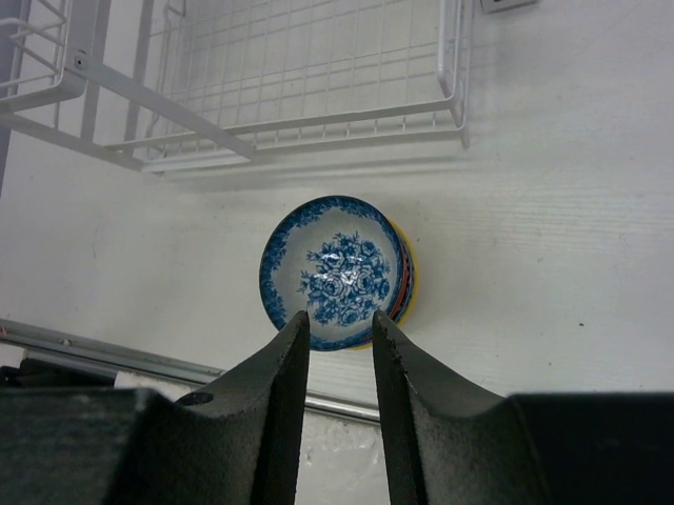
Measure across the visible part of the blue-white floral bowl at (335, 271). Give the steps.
True size ≈ 12.0 cm
Edge pixels: (270, 319), (397, 229)
Size in the image = √((397 - 270)² + (319 - 229)²) = 156 px
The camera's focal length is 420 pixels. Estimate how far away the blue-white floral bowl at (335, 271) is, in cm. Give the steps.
Distance from the camera = focal length · true size / size in the image = 420 · 12.0 / 156 = 32.3 cm
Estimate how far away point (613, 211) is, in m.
0.328
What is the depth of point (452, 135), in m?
0.388
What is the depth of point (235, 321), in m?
0.465
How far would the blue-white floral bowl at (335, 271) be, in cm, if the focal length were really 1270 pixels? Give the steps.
Distance from the camera = focal length · true size / size in the image = 1270 · 12.0 / 156 = 97.7 cm
